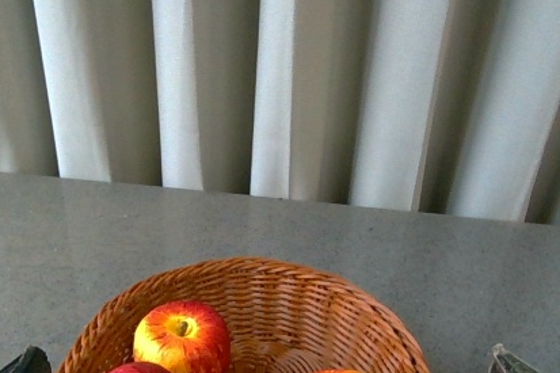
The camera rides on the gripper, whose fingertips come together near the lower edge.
Measured at the fingertips, my distance to the basket at x=298, y=320 is thirty-five centimetres.
